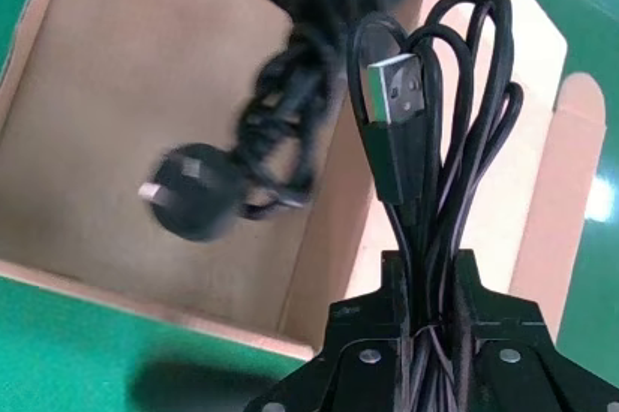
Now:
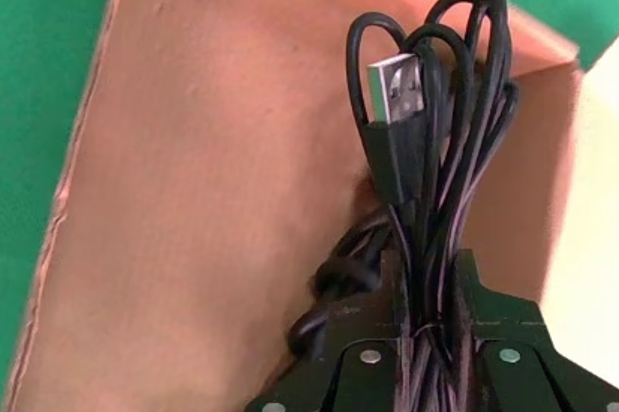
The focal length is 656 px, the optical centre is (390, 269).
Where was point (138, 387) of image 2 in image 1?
[87, 183]
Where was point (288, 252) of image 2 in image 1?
[199, 107]
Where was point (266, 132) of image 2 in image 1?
[183, 23]
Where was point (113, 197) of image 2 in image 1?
[73, 54]
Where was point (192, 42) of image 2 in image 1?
out of view
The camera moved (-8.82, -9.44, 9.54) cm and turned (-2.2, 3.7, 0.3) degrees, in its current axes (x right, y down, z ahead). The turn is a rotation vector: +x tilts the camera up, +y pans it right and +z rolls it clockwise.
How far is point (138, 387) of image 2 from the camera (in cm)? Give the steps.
Match in image 1: (87, 183)
Lens distortion: small
Corrected for the turn = (87, 183) rotated by (2.2, -3.7, -0.3) degrees = (31, 156)
Disparity in y = 156 - 387 = -231 px
Pixels from centre = 156 - 269 = -113 px
Depth = (focal length * move down - pixels from centre * move ahead) / disparity = (656 * (-9.44) - (-113) * 9.54) / (-231) = (-6192.64 - (-1078.02)) / (-231) = -5114.62 / (-231) = 22.1 cm
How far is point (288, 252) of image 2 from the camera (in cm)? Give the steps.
Match in image 1: (199, 107)
Lens distortion: small
Corrected for the turn = (199, 107) rotated by (2.2, -3.7, -0.3) degrees = (149, 77)
Disparity in y = 77 - 252 = -175 px
Pixels from centre = 77 - 269 = -192 px
Depth = (focal length * move down - pixels from centre * move ahead) / disparity = (656 * (-9.44) - (-192) * 9.54) / (-175) = (-6192.64 - (-1831.68)) / (-175) = -4360.96 / (-175) = 24.9 cm
